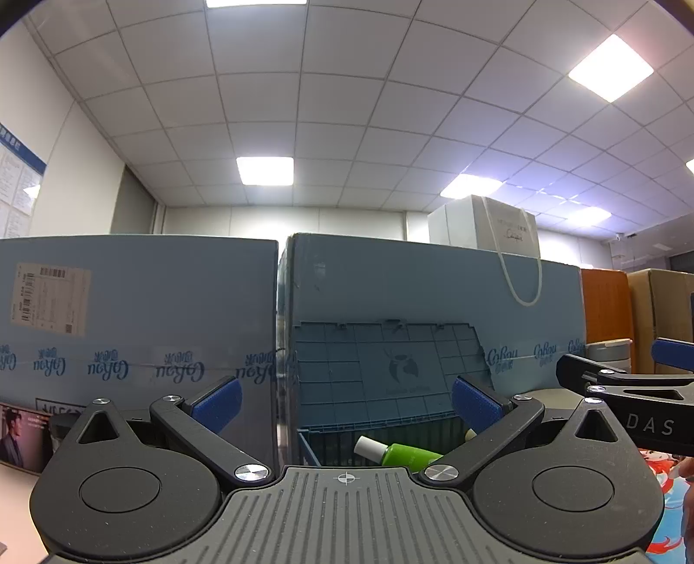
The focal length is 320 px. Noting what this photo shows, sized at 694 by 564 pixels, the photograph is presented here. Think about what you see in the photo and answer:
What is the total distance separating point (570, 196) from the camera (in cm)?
338.1

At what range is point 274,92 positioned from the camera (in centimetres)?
199.8

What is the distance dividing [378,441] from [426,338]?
0.119 metres

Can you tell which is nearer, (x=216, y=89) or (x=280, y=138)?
(x=216, y=89)

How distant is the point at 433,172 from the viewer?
3241 mm

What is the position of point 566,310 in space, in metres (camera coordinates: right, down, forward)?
(0.337, 0.016, 0.417)

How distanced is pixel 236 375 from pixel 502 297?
1.076 ft

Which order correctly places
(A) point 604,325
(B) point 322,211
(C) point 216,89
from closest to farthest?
(A) point 604,325
(C) point 216,89
(B) point 322,211

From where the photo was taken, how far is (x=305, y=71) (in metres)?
1.794

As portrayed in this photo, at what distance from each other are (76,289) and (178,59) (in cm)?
215.6

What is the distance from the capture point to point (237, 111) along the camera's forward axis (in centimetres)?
216.0

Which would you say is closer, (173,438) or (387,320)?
(173,438)

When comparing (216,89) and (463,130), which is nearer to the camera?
(216,89)

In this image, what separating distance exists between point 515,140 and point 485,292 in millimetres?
2922

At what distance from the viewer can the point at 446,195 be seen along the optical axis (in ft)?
12.383

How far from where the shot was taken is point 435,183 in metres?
3.477

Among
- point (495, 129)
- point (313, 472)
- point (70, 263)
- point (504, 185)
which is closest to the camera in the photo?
point (313, 472)

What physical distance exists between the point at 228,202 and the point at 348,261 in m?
4.085

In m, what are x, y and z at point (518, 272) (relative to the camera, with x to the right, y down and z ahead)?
(0.231, -0.038, 0.396)

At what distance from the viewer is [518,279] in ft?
1.290

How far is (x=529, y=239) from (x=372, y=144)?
2670 millimetres

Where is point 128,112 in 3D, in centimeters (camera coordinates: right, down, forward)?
(-180.1, -154.7, 186.9)

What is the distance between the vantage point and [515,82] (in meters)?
1.726
